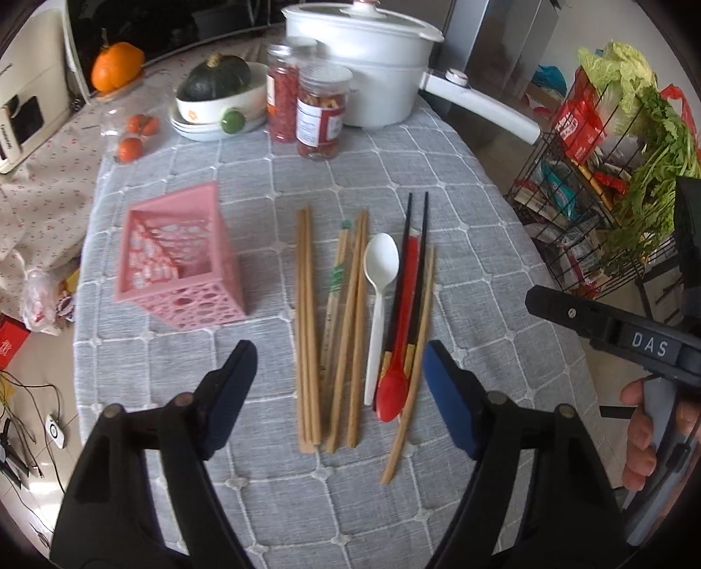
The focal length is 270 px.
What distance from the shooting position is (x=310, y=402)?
19.0cm

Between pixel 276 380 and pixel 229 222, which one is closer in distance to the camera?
pixel 276 380

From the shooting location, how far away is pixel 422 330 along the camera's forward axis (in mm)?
230

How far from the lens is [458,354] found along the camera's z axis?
0.225 metres

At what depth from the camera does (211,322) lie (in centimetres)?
21.2

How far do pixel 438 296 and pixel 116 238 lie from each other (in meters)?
0.369

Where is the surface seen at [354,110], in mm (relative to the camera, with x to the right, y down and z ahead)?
(21, -227, 320)

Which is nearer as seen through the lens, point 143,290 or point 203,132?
point 143,290

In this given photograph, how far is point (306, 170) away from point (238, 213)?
0.332 ft

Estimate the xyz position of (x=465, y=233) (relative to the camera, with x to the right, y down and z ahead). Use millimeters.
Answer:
(151, -50, 293)

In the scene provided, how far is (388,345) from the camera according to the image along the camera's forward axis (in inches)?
8.79

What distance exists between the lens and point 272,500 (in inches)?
6.02

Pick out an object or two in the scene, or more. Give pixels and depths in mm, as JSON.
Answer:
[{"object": "grey tablecloth", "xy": [460, 272], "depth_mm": 269}, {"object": "pink basket", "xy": [184, 263], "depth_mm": 228}]

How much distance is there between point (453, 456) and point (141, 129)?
586 mm

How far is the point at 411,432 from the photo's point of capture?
0.625ft

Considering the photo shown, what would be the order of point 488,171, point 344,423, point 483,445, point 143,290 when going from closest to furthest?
point 483,445 < point 143,290 < point 344,423 < point 488,171

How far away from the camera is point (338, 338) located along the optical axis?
221mm

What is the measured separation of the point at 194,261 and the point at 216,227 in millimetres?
102
